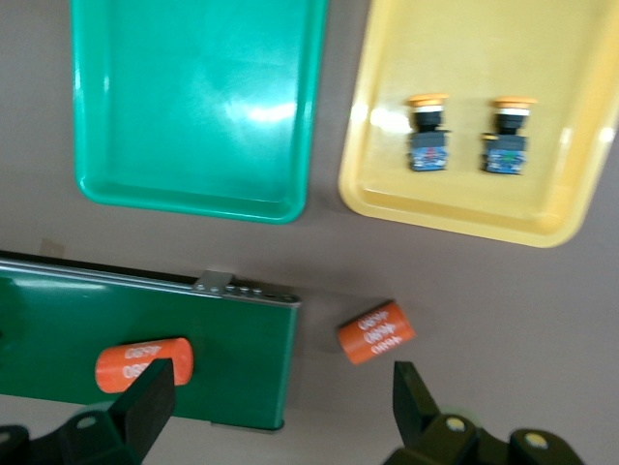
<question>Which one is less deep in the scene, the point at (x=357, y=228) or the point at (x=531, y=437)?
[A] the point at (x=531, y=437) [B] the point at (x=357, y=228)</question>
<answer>[A] the point at (x=531, y=437)</answer>
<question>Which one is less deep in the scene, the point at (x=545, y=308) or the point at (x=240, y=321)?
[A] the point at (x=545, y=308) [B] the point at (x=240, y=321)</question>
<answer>[B] the point at (x=240, y=321)</answer>
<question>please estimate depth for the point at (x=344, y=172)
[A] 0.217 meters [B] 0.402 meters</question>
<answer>[B] 0.402 meters</answer>
